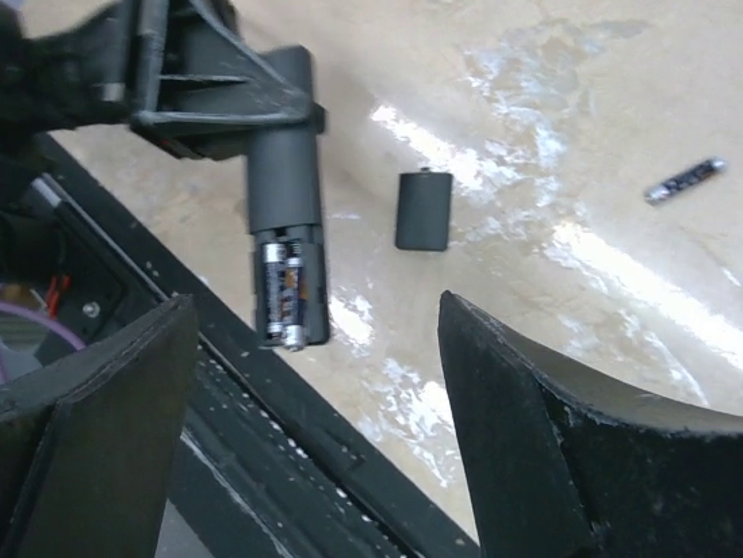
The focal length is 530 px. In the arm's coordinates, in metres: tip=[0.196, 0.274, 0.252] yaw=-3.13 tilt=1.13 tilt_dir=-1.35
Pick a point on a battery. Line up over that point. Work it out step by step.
Battery: at (708, 168)
Going straight down, the gripper lands at: (462, 335)
Error right in the image: about 0.151 m
Error up in the image: about 0.093 m
Image right, in the arm's axes = (cos(yaw), sin(yaw)) = (cos(-3.13), sin(-3.13)) = (-1.000, -0.012)
Image up, in the arm's axes = (-sin(yaw), cos(yaw)) = (0.012, -1.000)
Move = error right * image right + error up * image up = 0.151 * (-1.000, -0.012) + 0.093 * (0.012, -1.000) = (-0.150, -0.095) m
New position = tip + move = (0.196, 0.274) + (-0.150, -0.095) = (0.046, 0.179) m
Distance to move = sqrt((-0.150)^2 + (-0.095)^2) = 0.178 m
Lined up before the move (within 0.02 m)? 0.178 >= 0.02, so no
